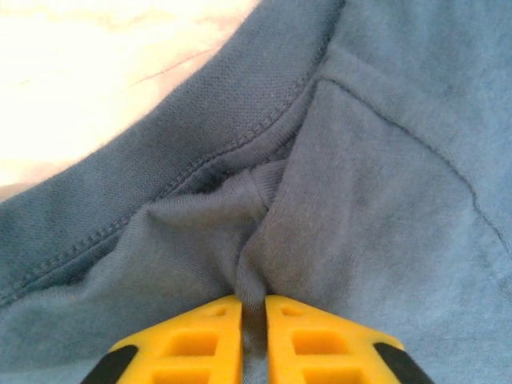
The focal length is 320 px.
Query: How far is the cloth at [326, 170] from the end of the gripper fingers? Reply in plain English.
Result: Measured from the fingertips, the cloth at [326, 170] is 4.6 cm away.
